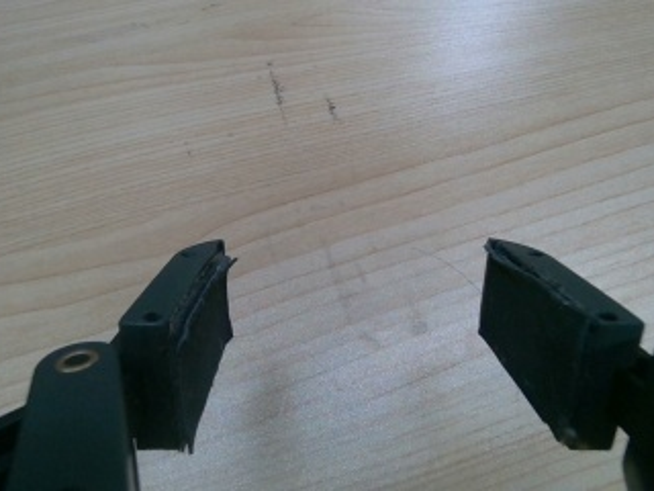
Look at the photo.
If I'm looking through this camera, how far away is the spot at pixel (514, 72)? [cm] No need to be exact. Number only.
20
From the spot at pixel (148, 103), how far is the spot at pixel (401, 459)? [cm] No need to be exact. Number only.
18
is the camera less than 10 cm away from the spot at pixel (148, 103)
no
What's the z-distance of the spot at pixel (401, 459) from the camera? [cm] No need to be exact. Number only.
13
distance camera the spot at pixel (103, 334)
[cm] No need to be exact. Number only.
14
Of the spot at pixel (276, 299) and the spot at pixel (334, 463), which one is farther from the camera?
spot at pixel (276, 299)
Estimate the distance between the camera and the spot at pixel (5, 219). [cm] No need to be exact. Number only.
17
